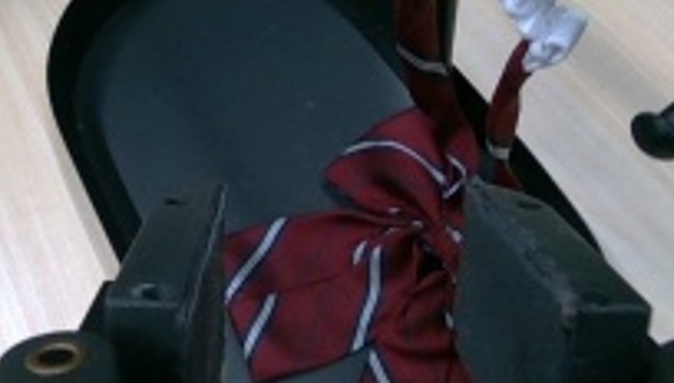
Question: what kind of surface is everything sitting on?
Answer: a pale wood-look surface

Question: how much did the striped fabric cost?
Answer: i can't tell its price from a photo.

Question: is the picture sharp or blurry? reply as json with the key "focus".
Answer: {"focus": "blurry"}

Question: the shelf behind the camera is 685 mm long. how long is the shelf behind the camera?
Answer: it's 685 mm long.

Question: Give me the range from the camera to the black oval tray at (120, 120). I need it in metres. No need to be exact. Answer in JSON.
Answer: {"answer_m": 0.33}

